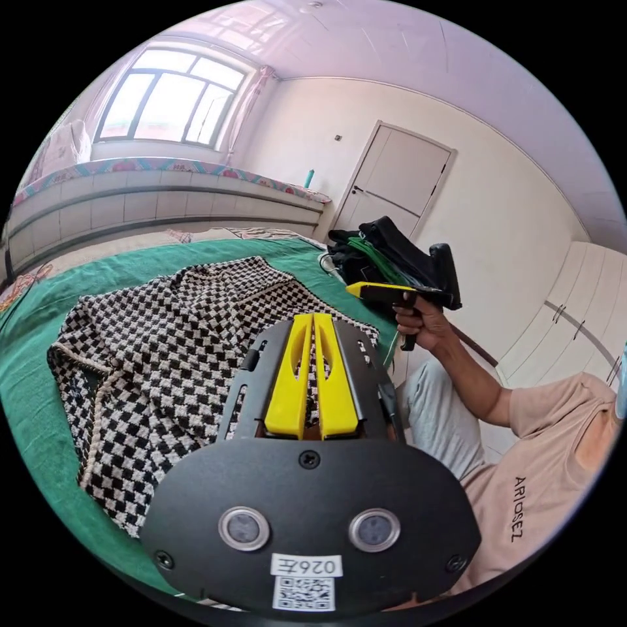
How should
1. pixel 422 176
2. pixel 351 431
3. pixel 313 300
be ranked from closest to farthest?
pixel 351 431 < pixel 313 300 < pixel 422 176

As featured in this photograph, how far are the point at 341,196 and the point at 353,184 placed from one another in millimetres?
284

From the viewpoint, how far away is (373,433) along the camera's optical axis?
0.06 meters

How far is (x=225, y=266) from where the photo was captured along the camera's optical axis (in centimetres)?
60.2

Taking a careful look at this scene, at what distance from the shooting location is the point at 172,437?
183 mm

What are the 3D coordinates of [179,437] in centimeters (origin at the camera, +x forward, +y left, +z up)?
(18.8, 19.6, -17.2)

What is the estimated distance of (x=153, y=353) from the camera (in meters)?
0.26

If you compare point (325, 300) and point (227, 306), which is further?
point (325, 300)

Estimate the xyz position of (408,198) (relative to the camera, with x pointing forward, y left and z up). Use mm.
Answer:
(2164, -1376, 1771)

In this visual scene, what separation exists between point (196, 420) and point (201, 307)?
0.27 metres

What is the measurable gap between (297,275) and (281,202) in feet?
5.86

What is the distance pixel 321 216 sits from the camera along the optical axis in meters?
2.88

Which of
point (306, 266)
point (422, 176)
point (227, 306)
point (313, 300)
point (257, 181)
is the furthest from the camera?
point (422, 176)

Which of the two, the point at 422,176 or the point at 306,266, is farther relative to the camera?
the point at 422,176

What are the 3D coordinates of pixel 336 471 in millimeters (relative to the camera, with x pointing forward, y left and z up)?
(44, -6, -46)

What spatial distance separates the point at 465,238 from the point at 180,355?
3.20 meters

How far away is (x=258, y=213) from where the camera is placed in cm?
185.7

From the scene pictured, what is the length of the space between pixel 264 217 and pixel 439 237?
7.958 ft

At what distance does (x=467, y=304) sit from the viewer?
229.2cm

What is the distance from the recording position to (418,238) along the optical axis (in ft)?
7.65

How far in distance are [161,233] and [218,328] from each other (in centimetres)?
78.9

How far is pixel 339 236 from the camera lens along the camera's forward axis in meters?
0.91

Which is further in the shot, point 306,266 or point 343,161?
point 343,161
